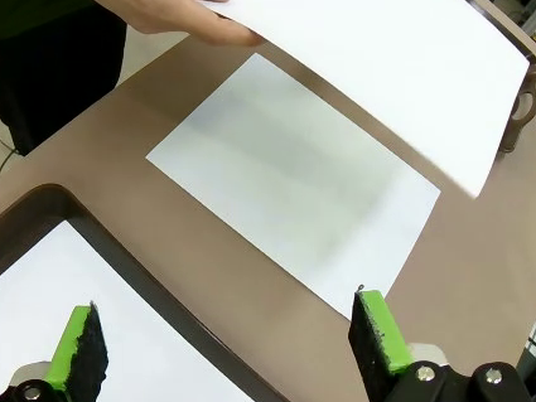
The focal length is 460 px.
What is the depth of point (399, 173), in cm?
52.6
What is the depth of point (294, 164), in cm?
50.7
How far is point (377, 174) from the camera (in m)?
0.519
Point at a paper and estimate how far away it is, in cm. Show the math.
Position in the image: (288, 173)
Edge pixels: (203, 104), (404, 263)
Apparent size = sqrt((404 - 203)^2 + (263 - 104)^2) = 256 px
Actual size: about 29.5 cm
Distance from the camera = focal length * actual size / apparent size = 460 * 29.5 / 256 = 53.0 cm
